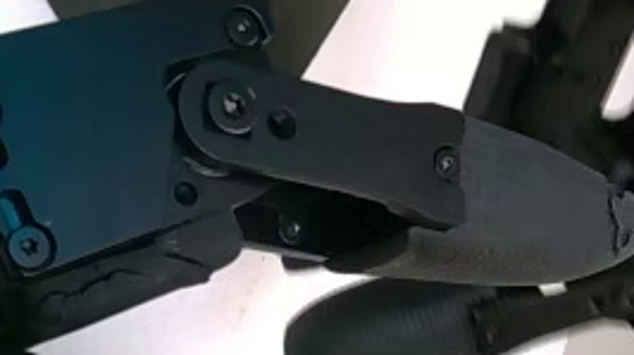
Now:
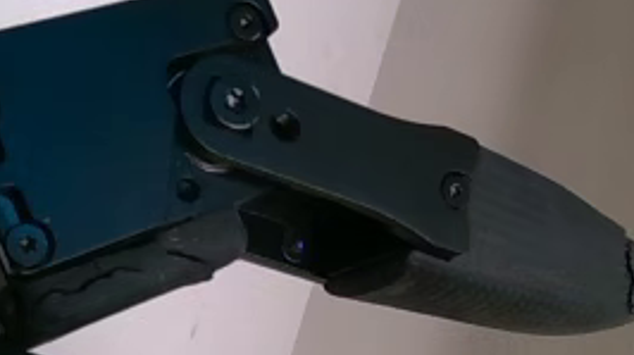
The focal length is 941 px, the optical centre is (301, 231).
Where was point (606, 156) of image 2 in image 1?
out of view
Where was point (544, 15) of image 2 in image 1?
out of view
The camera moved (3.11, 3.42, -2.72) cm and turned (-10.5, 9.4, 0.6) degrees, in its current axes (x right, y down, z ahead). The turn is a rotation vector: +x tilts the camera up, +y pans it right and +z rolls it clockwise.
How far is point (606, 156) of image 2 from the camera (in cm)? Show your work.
Match in image 1: out of view, so can't triangulate
Estimated depth ≈ 89.6 cm
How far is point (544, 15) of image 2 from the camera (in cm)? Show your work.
Match in image 1: out of view, so can't triangulate
Estimated depth ≈ 97.0 cm
